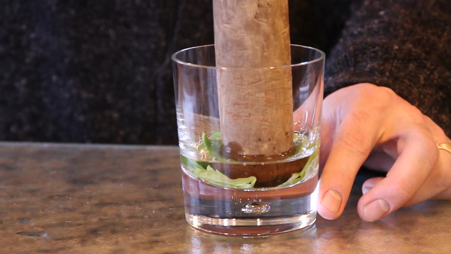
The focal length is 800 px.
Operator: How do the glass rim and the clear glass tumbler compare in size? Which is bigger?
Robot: The clear glass tumbler
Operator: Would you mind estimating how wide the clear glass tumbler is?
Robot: ~7.7cm
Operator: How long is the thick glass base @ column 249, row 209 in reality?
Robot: ~7.3cm
